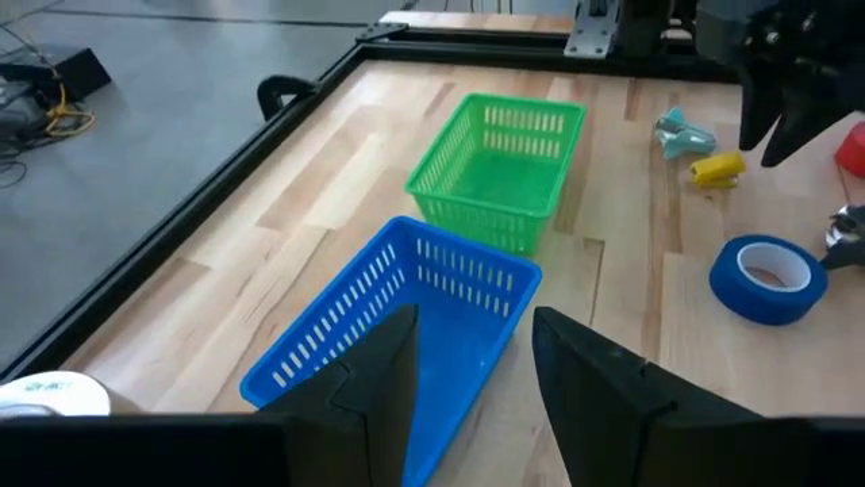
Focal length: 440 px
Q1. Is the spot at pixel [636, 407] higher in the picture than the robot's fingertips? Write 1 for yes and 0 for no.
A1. 0.

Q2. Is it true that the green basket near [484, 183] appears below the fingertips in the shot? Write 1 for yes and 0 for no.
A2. 0.

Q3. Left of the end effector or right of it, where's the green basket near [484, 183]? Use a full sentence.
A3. Horizontally, the green basket near [484, 183] is offset from the gripper to the right.

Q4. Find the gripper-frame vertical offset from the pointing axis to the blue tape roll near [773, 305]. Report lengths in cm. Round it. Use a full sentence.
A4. The TCP, moving up or down in the tool frame to center on the blue tape roll near [773, 305], needs to go 7 centimeters down.

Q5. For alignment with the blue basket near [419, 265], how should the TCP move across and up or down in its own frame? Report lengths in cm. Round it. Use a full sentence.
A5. Aligning the claw with the blue basket near [419, 265] in the gripper's frame takes 2 centimeters left and 7 centimeters down.

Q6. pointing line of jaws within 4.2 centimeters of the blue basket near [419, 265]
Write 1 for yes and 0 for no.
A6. 0

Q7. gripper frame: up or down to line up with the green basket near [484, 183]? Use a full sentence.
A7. To aim directly at the green basket near [484, 183], the end effector must shift, in its own frame, down.

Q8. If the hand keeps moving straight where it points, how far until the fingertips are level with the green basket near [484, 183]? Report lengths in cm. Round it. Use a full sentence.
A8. For the fingertips to be even with the green basket near [484, 183], the arm must advance 31 centimeters.

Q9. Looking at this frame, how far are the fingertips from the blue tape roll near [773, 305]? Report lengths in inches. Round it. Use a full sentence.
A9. From the end effector fingertips to the blue tape roll near [773, 305] it is 10 inches.

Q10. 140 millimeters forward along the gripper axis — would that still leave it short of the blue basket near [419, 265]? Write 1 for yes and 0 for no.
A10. 1

